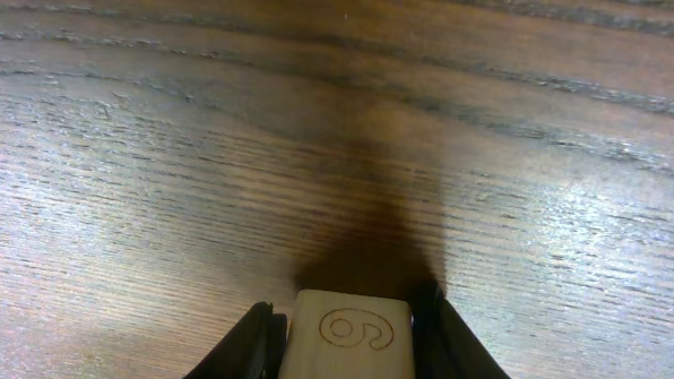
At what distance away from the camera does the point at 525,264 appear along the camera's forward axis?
3.42 inches

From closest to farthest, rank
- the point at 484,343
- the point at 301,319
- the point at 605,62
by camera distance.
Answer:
the point at 605,62 < the point at 301,319 < the point at 484,343

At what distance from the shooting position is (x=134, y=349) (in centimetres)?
12.8

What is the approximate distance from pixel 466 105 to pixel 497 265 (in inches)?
1.63

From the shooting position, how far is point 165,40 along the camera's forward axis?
67 millimetres

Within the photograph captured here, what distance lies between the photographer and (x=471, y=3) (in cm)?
5.9

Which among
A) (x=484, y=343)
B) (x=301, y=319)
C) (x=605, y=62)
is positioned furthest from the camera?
(x=484, y=343)

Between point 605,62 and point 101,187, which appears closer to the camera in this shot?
point 605,62

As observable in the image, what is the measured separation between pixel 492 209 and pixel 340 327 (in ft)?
0.14

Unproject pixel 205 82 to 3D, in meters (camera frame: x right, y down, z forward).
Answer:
(-0.026, -0.021, 0.071)

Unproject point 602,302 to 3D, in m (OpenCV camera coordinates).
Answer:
(0.065, 0.028, 0.091)

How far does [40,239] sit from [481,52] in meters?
0.12

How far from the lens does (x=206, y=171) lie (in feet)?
0.27

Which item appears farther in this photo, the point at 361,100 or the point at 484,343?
the point at 484,343

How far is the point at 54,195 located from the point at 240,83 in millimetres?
62

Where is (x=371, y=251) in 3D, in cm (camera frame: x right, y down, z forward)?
(0.8, 1.5, 9.0)

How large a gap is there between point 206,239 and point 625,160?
0.09 meters

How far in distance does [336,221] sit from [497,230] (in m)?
0.04

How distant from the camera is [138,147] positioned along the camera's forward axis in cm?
8.1

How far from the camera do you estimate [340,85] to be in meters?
0.07

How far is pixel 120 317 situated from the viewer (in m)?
0.12

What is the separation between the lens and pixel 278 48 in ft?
0.22

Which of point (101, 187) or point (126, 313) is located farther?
point (126, 313)
